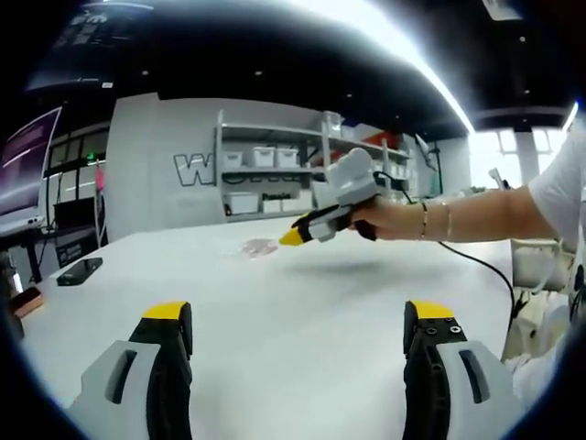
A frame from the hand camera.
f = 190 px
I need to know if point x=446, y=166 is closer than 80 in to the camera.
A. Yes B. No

B

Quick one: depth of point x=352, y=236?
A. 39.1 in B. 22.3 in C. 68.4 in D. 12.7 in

B

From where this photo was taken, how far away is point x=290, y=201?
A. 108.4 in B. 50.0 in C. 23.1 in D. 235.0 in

A

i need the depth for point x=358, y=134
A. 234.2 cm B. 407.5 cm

B

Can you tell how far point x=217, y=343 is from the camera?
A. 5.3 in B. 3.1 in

A

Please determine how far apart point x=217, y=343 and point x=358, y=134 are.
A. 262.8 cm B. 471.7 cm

B

